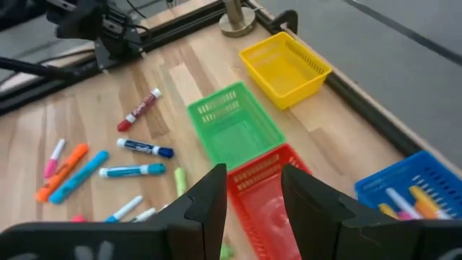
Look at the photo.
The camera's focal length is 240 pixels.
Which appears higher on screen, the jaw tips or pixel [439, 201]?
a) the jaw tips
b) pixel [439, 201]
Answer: a
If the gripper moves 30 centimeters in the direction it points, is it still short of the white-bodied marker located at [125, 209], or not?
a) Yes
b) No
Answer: b
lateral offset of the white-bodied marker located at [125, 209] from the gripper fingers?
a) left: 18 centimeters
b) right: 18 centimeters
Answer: a
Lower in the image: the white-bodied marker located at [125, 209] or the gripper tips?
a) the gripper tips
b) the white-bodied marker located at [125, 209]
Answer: b
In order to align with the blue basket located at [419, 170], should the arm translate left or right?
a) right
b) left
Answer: a
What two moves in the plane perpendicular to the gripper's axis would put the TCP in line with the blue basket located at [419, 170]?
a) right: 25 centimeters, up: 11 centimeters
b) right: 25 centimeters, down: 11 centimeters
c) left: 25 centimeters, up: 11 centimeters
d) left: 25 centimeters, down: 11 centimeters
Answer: b
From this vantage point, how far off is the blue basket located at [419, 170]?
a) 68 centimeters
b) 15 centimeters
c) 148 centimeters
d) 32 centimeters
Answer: d
